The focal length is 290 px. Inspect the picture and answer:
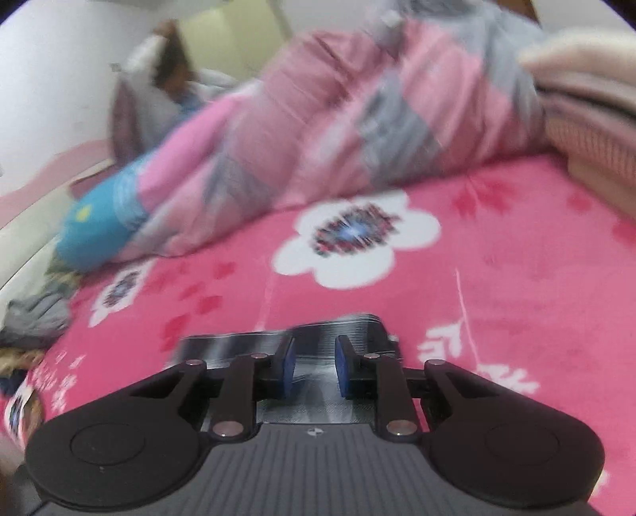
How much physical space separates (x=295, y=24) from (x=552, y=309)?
2.833 meters

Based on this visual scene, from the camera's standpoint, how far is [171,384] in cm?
7.3

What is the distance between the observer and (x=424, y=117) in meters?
0.409

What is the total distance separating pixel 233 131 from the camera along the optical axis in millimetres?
542

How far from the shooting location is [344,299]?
12.34 inches

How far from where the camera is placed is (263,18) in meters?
1.616

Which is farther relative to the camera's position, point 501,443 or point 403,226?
point 403,226

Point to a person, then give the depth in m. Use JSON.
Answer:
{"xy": [171, 79], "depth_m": 0.920}

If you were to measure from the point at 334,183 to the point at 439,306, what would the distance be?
330mm

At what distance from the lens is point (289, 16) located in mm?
1891

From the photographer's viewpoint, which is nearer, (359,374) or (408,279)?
(359,374)

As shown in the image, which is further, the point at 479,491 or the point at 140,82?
the point at 140,82

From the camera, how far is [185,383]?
73 mm

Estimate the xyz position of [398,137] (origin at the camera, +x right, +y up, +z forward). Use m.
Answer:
(0.136, 0.214, 0.433)

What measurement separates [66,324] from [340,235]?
0.797 meters

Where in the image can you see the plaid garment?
(342, 328)

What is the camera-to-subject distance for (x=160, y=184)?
61.9 centimetres

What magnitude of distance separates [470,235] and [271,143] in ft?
1.323

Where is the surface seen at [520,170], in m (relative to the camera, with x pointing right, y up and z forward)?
(0.348, 0.167, 0.391)
